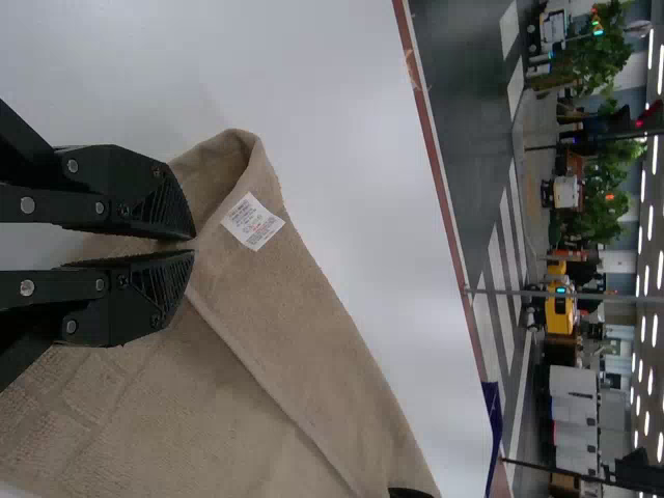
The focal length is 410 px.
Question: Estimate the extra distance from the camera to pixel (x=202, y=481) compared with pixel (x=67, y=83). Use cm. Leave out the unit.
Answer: 6

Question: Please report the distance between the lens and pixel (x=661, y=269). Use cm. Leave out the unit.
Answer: 866

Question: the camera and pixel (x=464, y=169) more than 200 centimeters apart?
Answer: yes

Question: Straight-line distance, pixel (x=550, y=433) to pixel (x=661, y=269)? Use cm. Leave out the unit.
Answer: 427

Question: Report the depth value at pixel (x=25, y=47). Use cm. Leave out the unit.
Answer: 18

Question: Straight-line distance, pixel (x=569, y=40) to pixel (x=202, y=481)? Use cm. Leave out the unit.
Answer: 988

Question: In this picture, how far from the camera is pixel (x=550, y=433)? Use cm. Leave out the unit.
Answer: 807

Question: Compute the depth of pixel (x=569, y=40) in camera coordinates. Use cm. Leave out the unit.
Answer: 788

